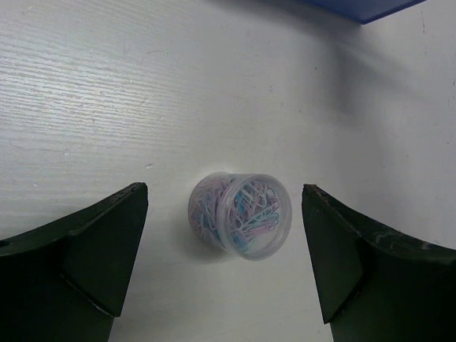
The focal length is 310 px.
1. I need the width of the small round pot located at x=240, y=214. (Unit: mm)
54 mm
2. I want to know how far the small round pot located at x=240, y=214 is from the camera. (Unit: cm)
20.8 cm
